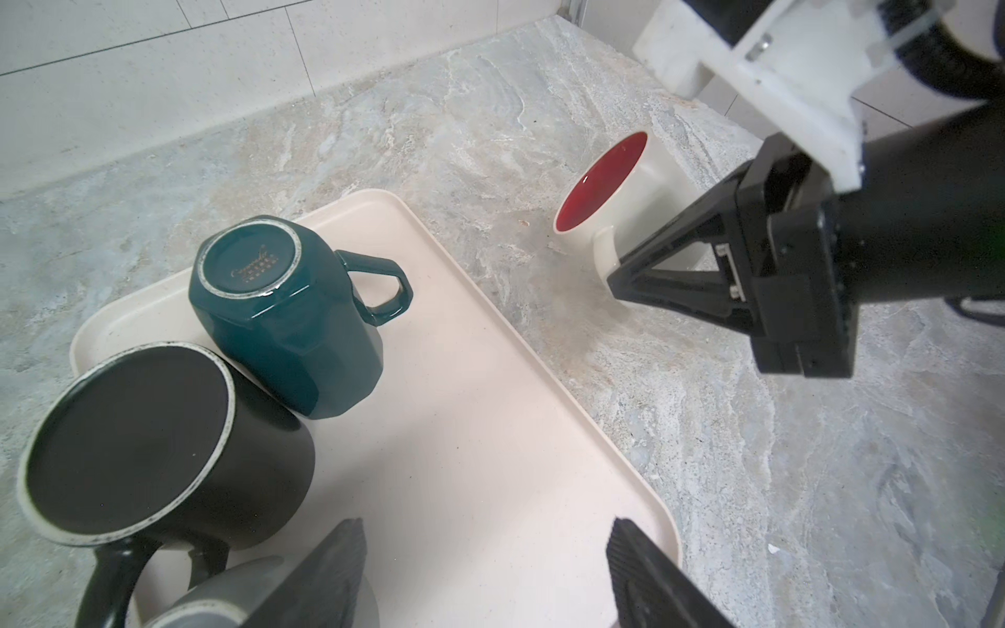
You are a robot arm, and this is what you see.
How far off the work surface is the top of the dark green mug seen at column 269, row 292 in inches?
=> approximately 4.5 in
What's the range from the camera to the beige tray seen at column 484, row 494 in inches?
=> approximately 8.9 in
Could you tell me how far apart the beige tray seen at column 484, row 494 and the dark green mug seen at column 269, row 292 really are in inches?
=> approximately 6.5 in
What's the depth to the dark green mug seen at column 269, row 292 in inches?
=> approximately 6.3 in
